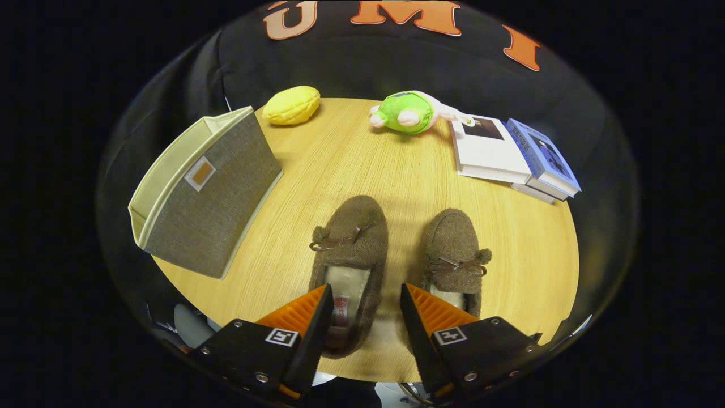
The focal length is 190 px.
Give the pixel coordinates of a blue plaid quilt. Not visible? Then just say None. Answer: None
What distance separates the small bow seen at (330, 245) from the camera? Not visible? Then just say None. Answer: Depth: 18.9 cm.
